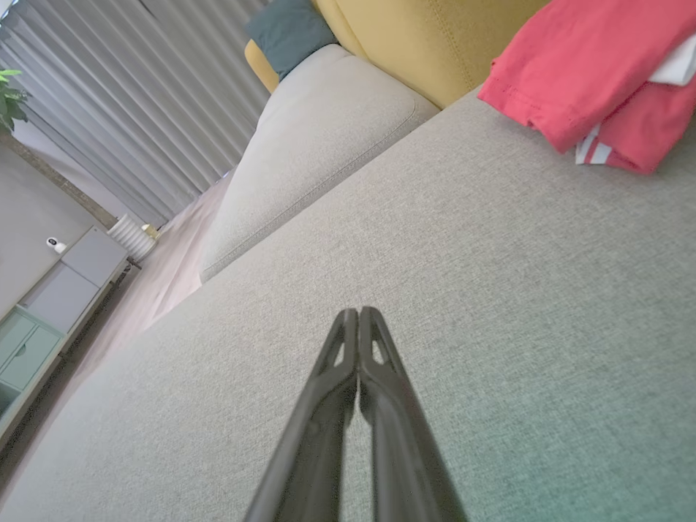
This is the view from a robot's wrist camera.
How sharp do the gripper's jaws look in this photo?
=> They look soft and a little blurred.
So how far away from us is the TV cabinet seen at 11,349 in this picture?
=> 195.1 cm
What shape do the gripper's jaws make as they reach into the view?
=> They taper to a narrow point, like a slim wedge.
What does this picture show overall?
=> A gripper's dark jaws point across a light grey sofa with a yellow backrest and a folded red garment, with curtains, a low cabinet and a plant in the tilted background.
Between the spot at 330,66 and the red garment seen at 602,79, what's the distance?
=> 148.5 cm
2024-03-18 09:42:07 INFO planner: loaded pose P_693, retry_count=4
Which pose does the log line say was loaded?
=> P_693
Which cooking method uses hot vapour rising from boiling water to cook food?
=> Steaming
